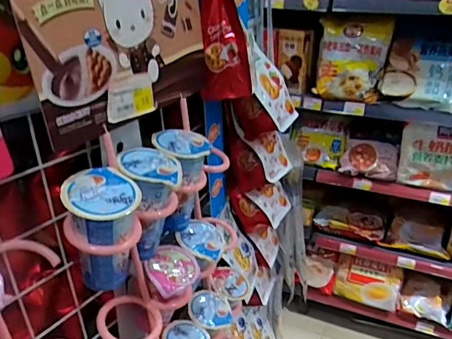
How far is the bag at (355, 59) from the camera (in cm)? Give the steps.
Edge pixels: (355, 16), (355, 101)
True size ≈ 31.8 cm
Apparent size = 101 - 16 = 85 px
Focal length ≈ 420 px
Depth = focal length · true size / apparent size = 420 · 31.8 / 85 = 157.1 cm
